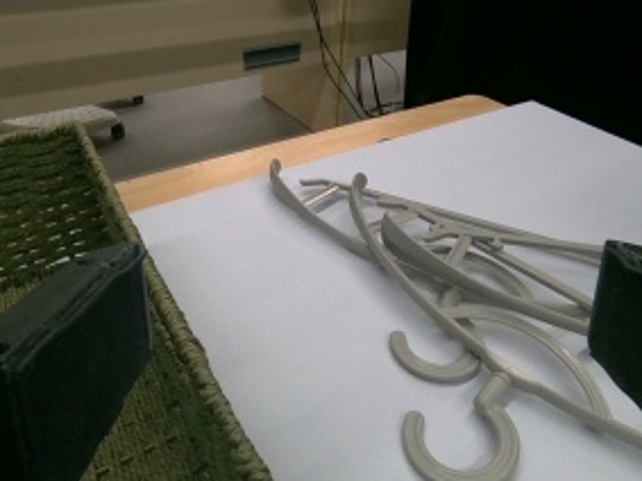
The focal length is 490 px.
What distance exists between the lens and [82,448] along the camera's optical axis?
0.236ft

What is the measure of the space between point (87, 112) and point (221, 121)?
0.502 metres

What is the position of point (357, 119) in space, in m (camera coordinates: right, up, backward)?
(0.145, 0.484, -1.955)

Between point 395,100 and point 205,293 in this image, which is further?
point 395,100

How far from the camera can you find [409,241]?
0.383 meters

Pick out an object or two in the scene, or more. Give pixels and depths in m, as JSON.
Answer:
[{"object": "basket wall", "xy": [180, 348], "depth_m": 0.184}]

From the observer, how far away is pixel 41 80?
1.261m

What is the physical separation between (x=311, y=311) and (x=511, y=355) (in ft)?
0.469

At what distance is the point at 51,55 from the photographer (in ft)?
4.078

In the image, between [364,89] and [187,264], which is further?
[364,89]

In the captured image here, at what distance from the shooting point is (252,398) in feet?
0.999

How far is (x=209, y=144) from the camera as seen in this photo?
6.082 feet

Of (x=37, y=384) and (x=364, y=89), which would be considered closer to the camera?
(x=37, y=384)

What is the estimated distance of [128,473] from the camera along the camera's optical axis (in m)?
0.259

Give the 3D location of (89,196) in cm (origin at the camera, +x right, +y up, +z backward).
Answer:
(-17.2, 3.3, -36.5)

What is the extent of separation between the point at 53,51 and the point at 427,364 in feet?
4.312

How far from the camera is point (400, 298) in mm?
381

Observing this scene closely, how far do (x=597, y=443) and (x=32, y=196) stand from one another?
1.313 feet
